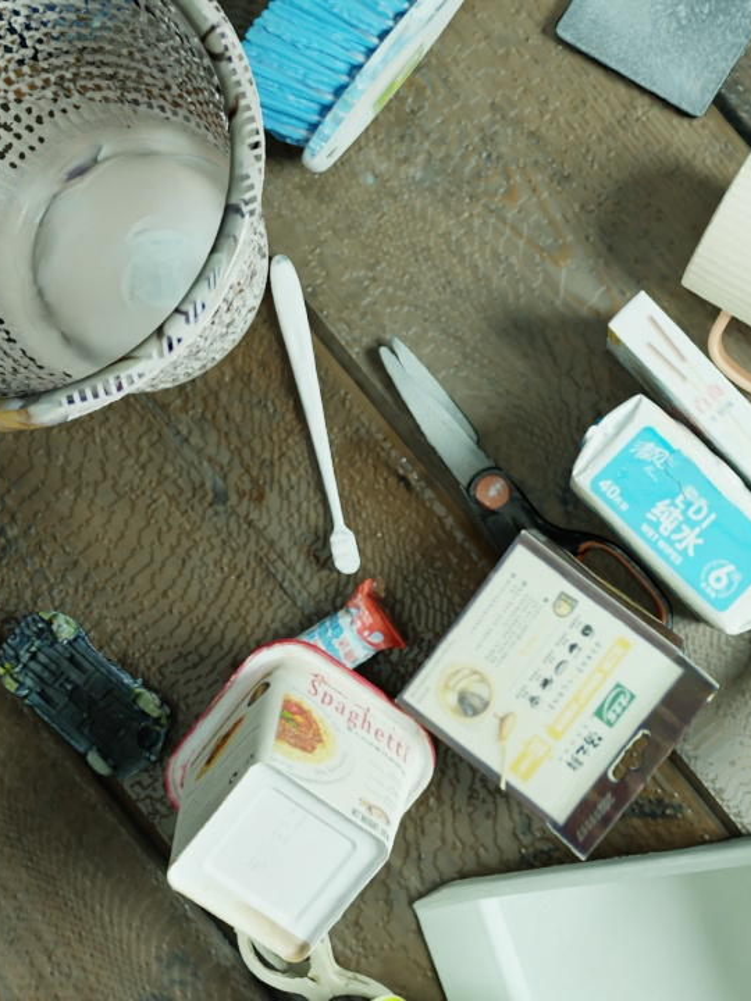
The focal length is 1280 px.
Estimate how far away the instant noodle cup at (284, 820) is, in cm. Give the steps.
Edge pixels: (367, 680), (210, 912)
True size across the view ~ 13.7 cm
Size in the image = sqrt((367 - 210)**2 + (912 - 680)**2) = 280 px
Distance from the camera = focal length * true size / size in the image = 1280 * 13.7 / 280 = 62.6 cm
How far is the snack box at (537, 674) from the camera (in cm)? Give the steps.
Edge pixels: (457, 618), (656, 771)
True size across the view ~ 12.8 cm
Size in the image = sqrt((656 - 457)**2 + (771 - 618)**2) = 251 px
Distance from the camera = focal length * true size / size in the image = 1280 * 12.8 / 251 = 65.3 cm
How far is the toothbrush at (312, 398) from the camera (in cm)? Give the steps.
Edge pixels: (278, 256), (352, 574)
True size across the view ~ 17.9 cm
Size in the image = sqrt((352 - 278)**2 + (574 - 256)**2) = 326 px
Distance from the camera = focal length * true size / size in the image = 1280 * 17.9 / 326 = 70.3 cm
